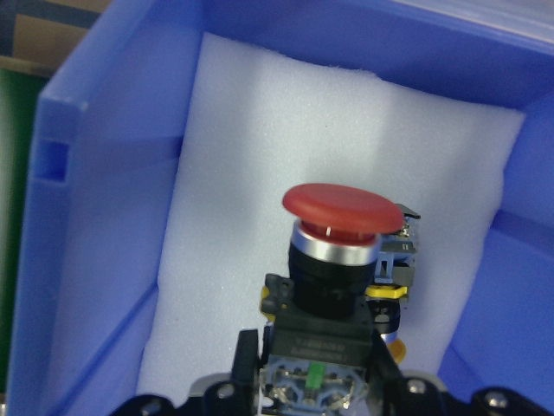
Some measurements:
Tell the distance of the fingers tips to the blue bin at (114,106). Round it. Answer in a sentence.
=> The distance separating the blue bin at (114,106) from the fingertips is 4 in.
